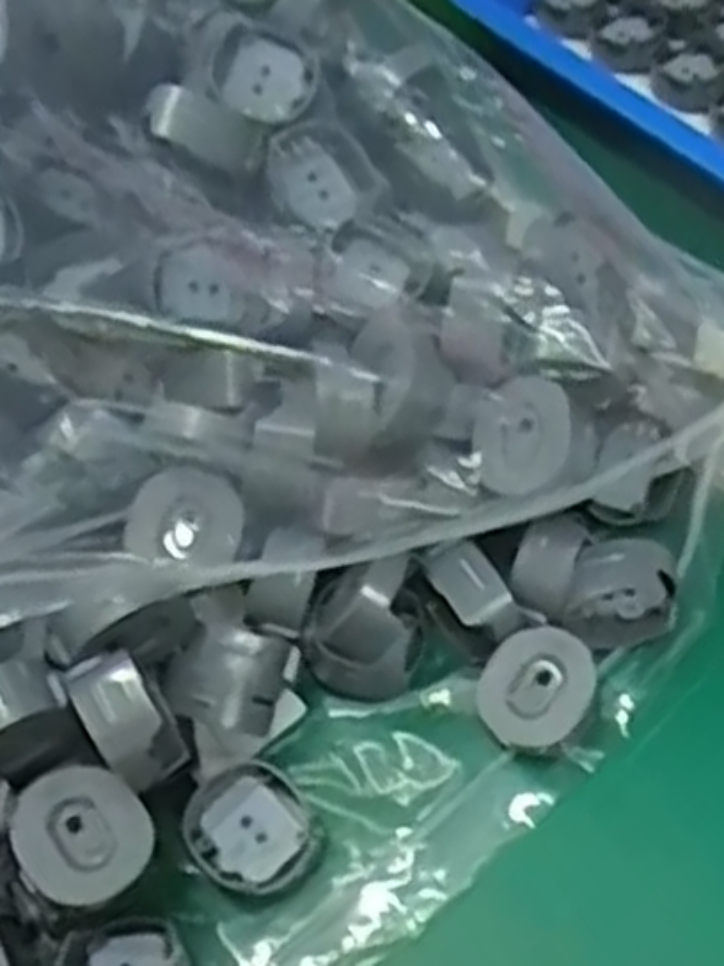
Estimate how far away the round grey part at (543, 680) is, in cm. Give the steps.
Edges: (536, 627), (536, 751)
Physical span ≈ 2.9 cm
Span in pixels = 751 - 627 = 124 px
Focal length ≈ 1290 px
Distance from the camera = focal length * physical span / span in pixels = 1290 * 2.9 / 124 = 30.2 cm
